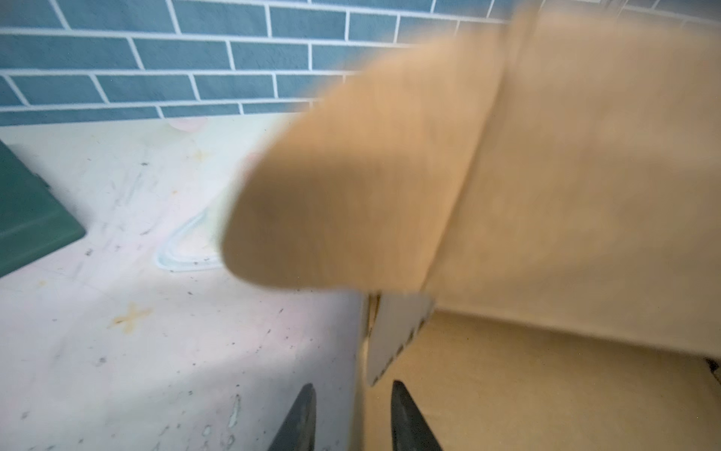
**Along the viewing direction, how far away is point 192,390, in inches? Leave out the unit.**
6.4

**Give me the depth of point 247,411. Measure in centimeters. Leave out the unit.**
15.7

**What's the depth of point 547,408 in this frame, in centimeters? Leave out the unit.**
16.7

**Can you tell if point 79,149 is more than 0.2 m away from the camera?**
Yep

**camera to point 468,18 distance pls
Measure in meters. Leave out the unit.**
0.480

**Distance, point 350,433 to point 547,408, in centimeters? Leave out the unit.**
13.2

